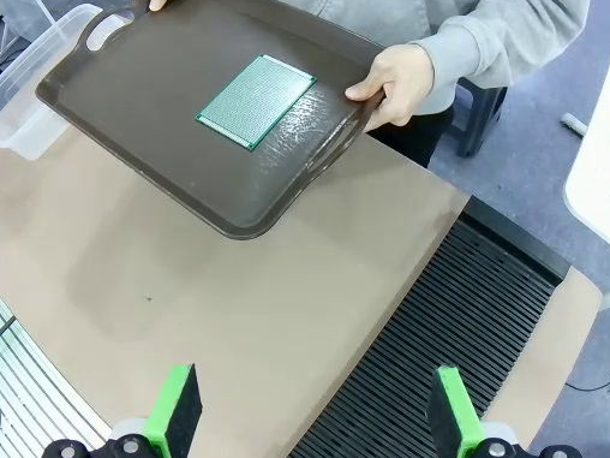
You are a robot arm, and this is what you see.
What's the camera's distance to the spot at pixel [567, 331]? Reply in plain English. In camera coordinates, the spot at pixel [567, 331] has a depth of 54.9 cm.
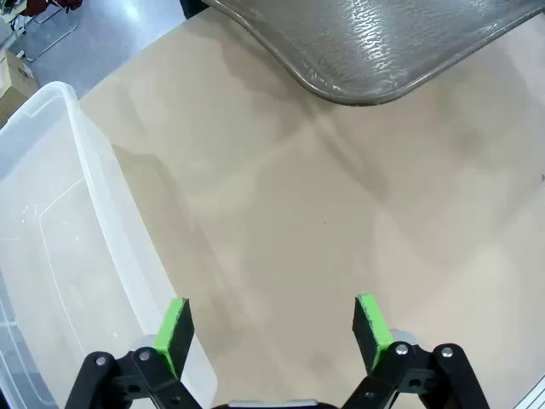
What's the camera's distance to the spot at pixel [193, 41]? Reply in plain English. In camera coordinates, the spot at pixel [193, 41] has a depth of 31.6 cm.
